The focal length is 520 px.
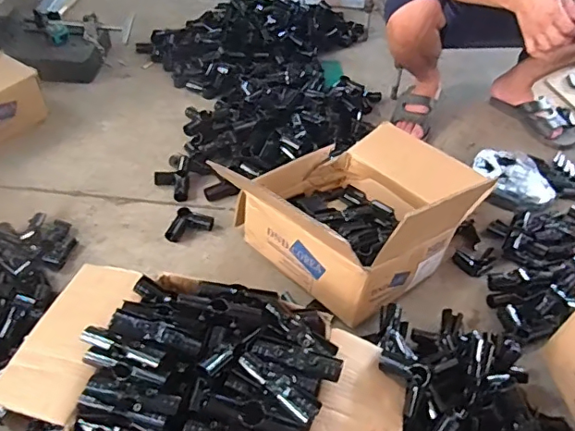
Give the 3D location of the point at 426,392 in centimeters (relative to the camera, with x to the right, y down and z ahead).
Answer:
(20.6, 26.3, 76.4)

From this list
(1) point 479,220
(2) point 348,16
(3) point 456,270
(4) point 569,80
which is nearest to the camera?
(3) point 456,270

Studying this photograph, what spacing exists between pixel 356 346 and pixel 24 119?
1012mm

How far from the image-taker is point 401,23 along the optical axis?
3.789 ft

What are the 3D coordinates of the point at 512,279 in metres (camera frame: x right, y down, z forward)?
(0.467, 0.133, 1.068)

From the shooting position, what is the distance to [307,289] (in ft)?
3.24

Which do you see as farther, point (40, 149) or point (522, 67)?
point (522, 67)

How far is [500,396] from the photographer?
0.75 m

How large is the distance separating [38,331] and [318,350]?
1.417 ft

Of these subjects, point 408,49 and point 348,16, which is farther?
point 348,16

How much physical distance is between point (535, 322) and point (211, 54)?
3.778 ft

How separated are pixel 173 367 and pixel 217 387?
2.66 inches

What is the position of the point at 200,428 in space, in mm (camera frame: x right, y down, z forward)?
(-115, 280, 678)

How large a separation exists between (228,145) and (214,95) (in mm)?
305

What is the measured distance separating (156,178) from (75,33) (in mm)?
647

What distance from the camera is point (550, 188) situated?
1.28 m

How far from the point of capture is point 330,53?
68.68 inches

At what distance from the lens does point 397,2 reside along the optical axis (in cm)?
123.8

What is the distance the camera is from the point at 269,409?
69.0 centimetres

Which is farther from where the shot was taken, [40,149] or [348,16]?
[348,16]

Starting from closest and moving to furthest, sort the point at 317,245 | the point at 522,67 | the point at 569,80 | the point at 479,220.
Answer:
the point at 317,245 < the point at 479,220 < the point at 522,67 < the point at 569,80

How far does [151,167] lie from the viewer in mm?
1262

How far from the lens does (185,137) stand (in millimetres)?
1354
